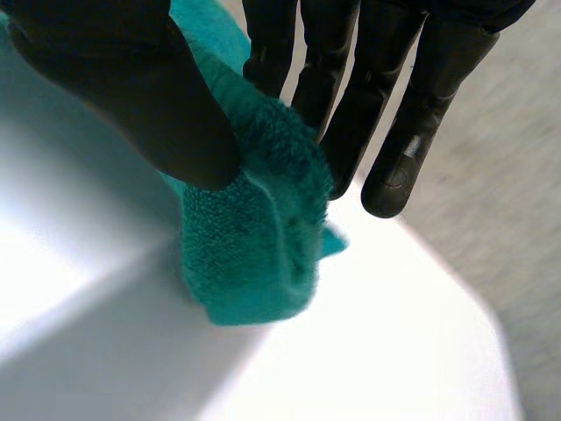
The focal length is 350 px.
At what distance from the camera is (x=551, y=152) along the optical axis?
0.504 meters

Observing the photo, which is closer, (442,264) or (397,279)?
(397,279)

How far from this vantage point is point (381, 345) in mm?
334

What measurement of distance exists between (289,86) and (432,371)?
507 mm

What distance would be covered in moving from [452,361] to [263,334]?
0.888 ft

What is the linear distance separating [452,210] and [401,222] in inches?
3.35

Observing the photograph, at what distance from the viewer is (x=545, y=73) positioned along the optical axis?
0.481m

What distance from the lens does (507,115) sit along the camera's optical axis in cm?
51.3

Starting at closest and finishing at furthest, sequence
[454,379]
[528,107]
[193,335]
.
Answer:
1. [193,335]
2. [454,379]
3. [528,107]

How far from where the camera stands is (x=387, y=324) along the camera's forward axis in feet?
1.198

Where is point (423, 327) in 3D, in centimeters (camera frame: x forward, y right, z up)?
(40.9, 17.5, -14.3)

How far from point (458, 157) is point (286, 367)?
46.5 centimetres

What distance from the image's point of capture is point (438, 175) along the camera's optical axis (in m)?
0.578

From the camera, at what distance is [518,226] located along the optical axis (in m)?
0.549

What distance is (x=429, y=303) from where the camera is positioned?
1.531 feet

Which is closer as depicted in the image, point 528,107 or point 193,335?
point 193,335

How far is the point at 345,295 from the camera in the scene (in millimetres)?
357

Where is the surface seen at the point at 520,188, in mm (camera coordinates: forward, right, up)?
(533, 378, 30)

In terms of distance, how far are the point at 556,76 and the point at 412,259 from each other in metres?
0.323

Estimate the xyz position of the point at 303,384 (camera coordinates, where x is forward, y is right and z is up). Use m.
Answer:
(0.247, 0.019, -0.127)

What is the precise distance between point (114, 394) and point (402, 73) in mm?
564

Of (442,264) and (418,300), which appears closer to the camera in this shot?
(418,300)

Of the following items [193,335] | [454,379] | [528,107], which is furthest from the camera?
[528,107]
